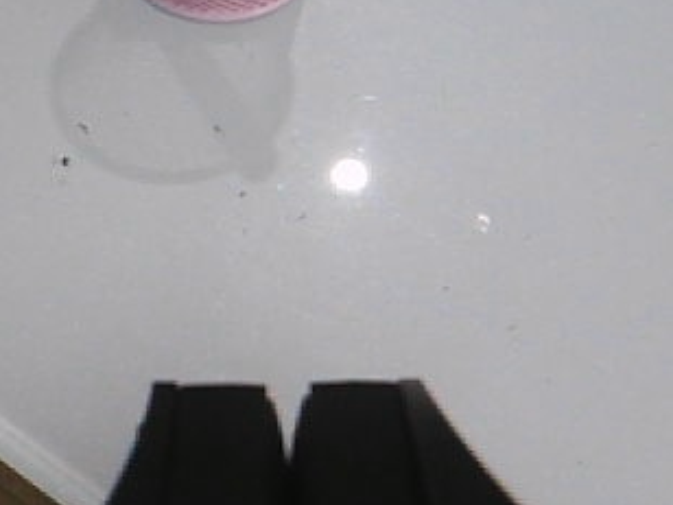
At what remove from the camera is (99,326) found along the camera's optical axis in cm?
35.1

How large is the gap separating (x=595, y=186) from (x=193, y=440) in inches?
12.52

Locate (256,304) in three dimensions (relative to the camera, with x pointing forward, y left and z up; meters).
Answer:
(0.362, 0.027, -0.018)

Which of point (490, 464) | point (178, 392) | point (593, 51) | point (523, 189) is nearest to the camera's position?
point (178, 392)

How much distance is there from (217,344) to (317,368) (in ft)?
0.110

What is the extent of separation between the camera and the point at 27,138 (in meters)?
0.385

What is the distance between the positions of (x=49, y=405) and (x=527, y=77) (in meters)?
0.219

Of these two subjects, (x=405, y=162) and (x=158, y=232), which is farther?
(x=405, y=162)

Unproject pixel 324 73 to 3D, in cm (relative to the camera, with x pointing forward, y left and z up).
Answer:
(41.4, 0.5, 7.0)

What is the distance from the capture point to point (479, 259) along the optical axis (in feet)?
1.245

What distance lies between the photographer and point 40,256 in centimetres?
36.1

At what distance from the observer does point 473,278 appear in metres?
0.376

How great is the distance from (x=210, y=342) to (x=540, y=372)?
108mm

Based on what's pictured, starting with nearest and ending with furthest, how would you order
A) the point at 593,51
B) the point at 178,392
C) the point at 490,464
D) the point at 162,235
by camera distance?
1. the point at 178,392
2. the point at 490,464
3. the point at 162,235
4. the point at 593,51

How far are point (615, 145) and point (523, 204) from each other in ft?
0.155

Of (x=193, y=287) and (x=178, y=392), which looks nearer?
(x=178, y=392)

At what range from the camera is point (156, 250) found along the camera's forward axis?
36.8 cm

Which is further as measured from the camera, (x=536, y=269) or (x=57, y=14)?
(x=57, y=14)

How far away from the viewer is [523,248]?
0.384 meters

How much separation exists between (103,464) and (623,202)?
8.08 inches

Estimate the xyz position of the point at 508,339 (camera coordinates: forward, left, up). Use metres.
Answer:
(0.365, -0.057, -0.029)

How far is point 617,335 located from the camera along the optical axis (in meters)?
0.371

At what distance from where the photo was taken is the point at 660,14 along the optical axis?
1.467 feet
